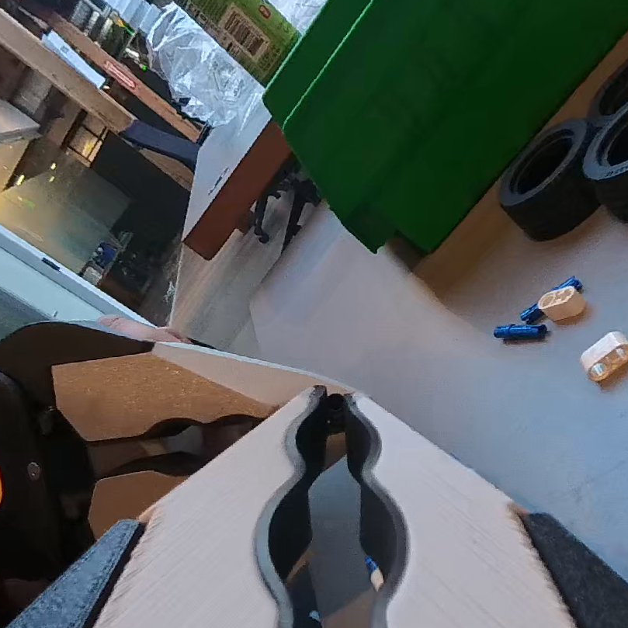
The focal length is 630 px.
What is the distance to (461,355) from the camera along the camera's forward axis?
271 millimetres

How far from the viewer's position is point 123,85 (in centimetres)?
562.8

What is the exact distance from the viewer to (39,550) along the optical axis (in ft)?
0.67

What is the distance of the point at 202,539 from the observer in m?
0.09

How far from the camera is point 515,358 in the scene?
9.36 inches

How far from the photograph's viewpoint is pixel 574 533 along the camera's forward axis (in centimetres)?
16.4

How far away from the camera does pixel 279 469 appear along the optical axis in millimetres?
104
